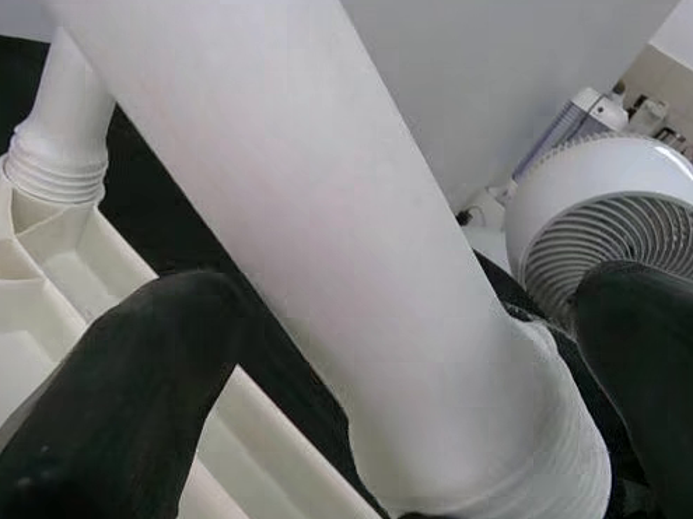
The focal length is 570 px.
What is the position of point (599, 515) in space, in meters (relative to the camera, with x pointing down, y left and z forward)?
(0.045, -0.045, 0.099)

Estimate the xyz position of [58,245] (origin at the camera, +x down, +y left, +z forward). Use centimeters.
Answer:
(-0.8, 15.8, 31.4)

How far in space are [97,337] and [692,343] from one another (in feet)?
0.242

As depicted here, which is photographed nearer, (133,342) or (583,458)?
(133,342)

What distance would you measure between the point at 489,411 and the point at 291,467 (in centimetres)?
20.7

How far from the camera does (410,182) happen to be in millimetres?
85

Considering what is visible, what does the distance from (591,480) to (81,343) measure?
0.276 ft

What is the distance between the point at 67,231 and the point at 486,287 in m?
0.286

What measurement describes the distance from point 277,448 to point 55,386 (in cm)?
22.9

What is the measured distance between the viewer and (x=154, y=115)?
0.264ft

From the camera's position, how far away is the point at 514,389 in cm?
9.2

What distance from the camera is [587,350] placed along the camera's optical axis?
0.088 metres

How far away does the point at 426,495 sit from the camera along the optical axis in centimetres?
9.2

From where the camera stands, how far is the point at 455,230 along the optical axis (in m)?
0.091

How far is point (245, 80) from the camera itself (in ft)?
0.247

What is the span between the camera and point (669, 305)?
7.6 centimetres

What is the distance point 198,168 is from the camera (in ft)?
0.270

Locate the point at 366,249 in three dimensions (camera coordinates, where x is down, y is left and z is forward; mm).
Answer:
(-1, -3, 82)

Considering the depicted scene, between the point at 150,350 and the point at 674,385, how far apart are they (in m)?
0.066
